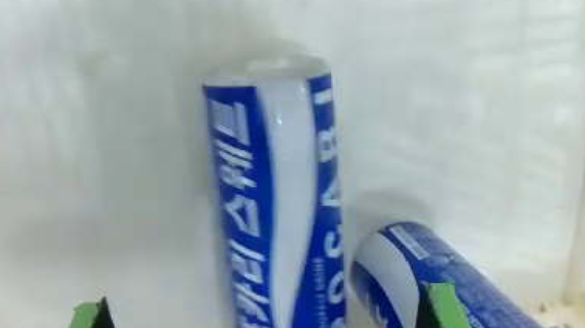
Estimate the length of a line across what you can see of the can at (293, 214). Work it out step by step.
True span ≈ 5.0 cm
Edges: (221, 224), (339, 209)
Apparent span = √((339 − 221)² + (224 − 209)²) = 119 px
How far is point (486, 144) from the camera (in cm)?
27.1
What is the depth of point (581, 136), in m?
0.278
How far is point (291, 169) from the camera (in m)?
0.216
